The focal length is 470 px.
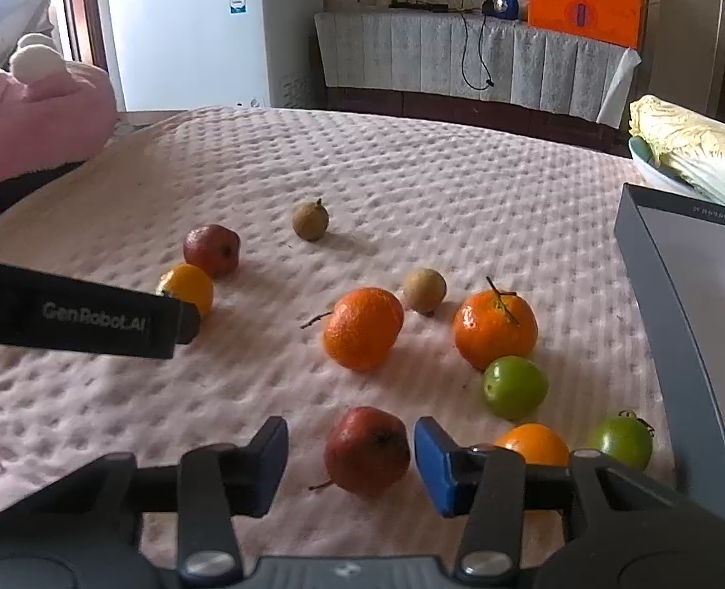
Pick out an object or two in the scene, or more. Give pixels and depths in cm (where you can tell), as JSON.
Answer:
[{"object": "red fruit", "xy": [366, 451], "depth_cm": 15.7}, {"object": "small orange fruit", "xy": [532, 444]}, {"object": "pink-covered bench", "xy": [406, 176], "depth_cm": 40.2}, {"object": "grey box", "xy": [655, 277], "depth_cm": 22.8}]

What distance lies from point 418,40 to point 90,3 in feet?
5.117

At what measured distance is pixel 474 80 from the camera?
62.68 inches

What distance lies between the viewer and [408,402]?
8.10 inches

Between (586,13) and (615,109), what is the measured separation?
1.197 feet

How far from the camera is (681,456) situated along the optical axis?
160 millimetres

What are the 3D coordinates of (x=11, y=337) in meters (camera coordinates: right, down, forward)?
(-0.090, 0.010, 0.096)

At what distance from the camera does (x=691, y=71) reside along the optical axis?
1487 millimetres

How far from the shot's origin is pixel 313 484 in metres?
0.173

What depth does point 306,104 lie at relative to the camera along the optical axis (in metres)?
1.961

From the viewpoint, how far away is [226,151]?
18.08 inches

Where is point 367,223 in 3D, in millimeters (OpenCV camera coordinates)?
(4, -50, 334)

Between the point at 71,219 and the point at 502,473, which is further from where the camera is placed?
the point at 71,219

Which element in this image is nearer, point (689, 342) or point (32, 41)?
point (689, 342)

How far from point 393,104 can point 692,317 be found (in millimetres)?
1727

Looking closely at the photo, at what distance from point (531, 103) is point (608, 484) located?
175.5 cm

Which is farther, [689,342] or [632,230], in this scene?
[632,230]

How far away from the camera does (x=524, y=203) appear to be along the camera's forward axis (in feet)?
1.192
